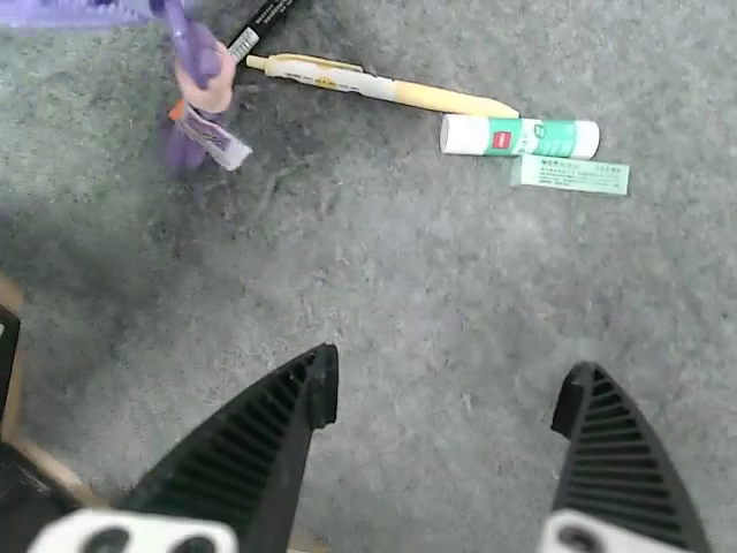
Question: camera to the glue stick near (521, 136) distance pls
Answer: 27 centimeters

Question: What distance is the thin green strip near (571, 175) from the camera at?
Answer: 27 centimeters

Question: how far away is the black marker near (263, 22) from the camera in this shot
Answer: 27 centimeters

Question: What's the depth to the yellow pen near (369, 86)?
Answer: 27 centimeters

Question: I'm wondering how far the black marker near (263, 22) is from the thin green strip near (571, 175).
Answer: 18 centimeters

Question: Give me the range from the camera to the spot at pixel (168, 263).
Answer: 27 centimeters

Question: Camera-to-spot at pixel (424, 97) range?
Answer: 27 centimeters

Question: Find the distance between the spot at pixel (283, 282) and the spot at pixel (513, 264).
Answer: 12 centimeters

